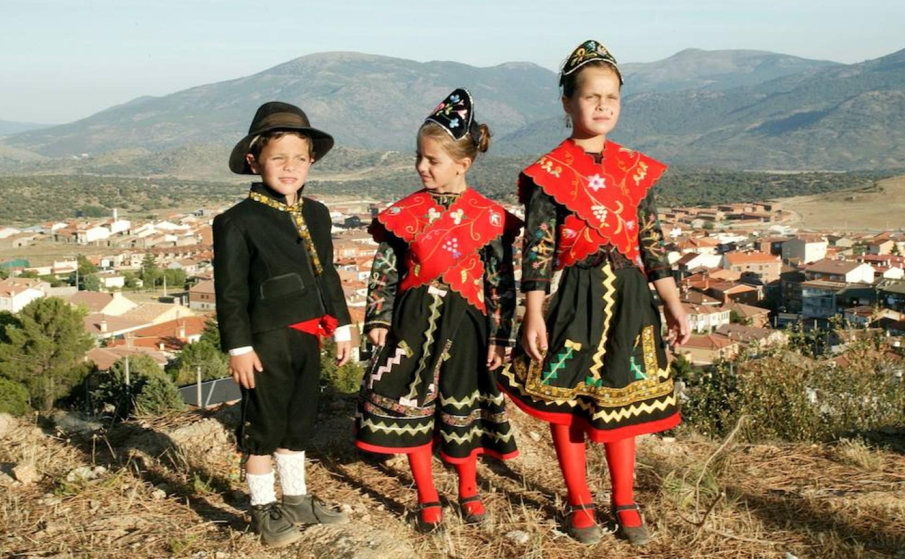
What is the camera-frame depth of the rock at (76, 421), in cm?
519.9
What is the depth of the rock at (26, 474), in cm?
397.5
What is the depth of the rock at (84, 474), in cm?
404.7
